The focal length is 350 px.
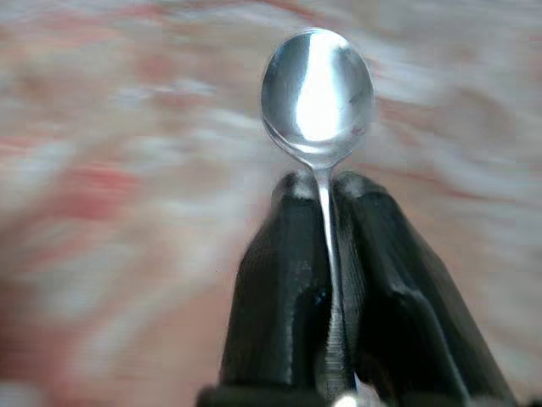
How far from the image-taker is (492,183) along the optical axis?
18.7cm

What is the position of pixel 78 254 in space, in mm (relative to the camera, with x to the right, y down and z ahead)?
(-92, 24, 164)

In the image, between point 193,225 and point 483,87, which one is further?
point 483,87

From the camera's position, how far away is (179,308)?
143 millimetres

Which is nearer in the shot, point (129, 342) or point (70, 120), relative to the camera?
point (129, 342)

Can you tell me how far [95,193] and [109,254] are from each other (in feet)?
0.151

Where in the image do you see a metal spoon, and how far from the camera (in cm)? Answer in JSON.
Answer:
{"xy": [318, 86], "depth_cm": 11.7}

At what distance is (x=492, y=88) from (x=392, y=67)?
7.4 cm

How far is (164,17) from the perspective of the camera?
0.362 meters

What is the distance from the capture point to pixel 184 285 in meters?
0.151

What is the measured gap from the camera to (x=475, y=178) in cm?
19.0

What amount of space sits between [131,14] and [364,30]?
24.8cm

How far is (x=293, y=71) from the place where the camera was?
0.386 feet

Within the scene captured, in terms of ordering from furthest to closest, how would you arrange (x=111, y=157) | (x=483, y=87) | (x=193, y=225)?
(x=483, y=87)
(x=111, y=157)
(x=193, y=225)

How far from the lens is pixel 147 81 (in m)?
0.271

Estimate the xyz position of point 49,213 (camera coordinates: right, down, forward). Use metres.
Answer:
(-0.118, 0.005, 0.182)

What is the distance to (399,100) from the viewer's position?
0.242 meters

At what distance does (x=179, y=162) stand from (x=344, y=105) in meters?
0.119
